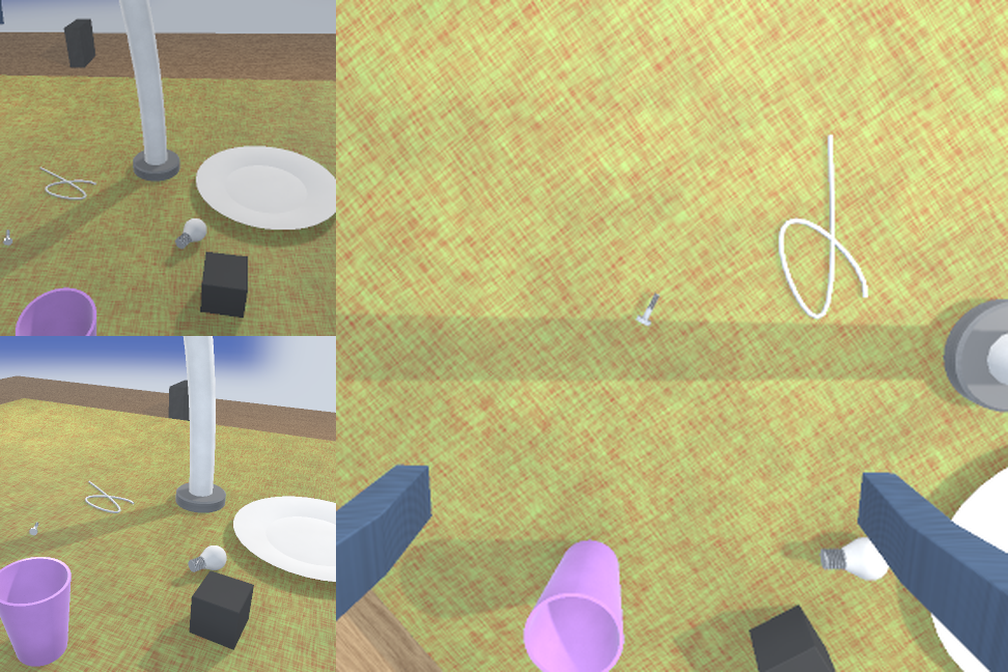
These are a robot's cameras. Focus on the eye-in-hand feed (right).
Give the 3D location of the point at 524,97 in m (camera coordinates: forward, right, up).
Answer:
(0.395, -0.115, 0.185)

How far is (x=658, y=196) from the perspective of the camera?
40.9cm

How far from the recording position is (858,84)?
0.399 meters

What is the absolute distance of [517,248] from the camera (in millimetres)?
413

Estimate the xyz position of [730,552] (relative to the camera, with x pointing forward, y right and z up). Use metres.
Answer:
(0.459, 0.052, -0.192)

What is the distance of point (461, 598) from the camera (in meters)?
0.462

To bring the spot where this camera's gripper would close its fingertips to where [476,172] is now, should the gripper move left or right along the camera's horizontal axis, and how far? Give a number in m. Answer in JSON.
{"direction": "left", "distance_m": 0.149}

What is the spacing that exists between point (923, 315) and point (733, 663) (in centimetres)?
35.5

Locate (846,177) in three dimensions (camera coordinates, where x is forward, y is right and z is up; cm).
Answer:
(41.0, 13.6, 12.4)

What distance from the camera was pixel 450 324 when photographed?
1.384 feet

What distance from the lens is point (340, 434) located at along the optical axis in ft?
1.428

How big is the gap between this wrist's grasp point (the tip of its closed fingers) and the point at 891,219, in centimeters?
36.5

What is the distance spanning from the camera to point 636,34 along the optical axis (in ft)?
1.278

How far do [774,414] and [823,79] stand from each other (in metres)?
0.267

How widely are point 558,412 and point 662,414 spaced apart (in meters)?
0.088

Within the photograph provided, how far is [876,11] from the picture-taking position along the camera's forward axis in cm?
39.1

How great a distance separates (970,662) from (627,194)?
501 millimetres

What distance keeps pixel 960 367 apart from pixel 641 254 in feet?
0.880

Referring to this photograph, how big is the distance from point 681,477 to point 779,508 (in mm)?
90

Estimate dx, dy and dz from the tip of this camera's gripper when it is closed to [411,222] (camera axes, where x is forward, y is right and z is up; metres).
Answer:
(0.282, -0.204, 0.130)

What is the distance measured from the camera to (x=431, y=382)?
42.9 cm
